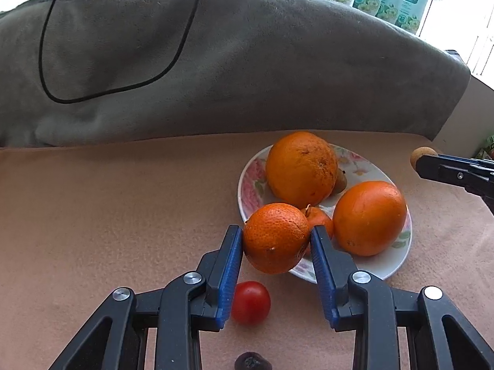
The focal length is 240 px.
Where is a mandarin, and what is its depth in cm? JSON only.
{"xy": [276, 238], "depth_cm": 10.7}
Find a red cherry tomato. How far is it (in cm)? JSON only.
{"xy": [251, 303], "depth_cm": 14.6}
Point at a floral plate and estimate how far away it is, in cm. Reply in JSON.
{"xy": [377, 266], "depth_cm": 18.5}
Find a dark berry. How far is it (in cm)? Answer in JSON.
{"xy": [253, 367], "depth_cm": 11.4}
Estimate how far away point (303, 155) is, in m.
0.208
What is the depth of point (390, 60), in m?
0.284
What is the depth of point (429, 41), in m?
1.125
